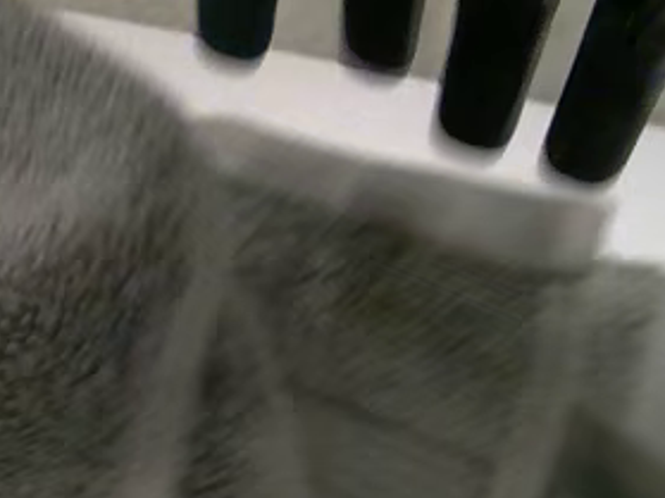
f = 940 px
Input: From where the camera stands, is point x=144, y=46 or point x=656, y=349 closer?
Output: point x=656, y=349
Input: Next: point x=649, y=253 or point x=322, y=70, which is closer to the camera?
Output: point x=649, y=253
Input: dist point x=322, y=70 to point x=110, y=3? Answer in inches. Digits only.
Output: 7.9
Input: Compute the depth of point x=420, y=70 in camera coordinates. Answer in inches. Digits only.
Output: 26.0
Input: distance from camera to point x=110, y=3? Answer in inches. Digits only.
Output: 29.4
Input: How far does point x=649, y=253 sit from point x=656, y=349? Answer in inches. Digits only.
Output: 9.1
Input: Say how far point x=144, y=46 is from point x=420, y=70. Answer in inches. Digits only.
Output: 7.8
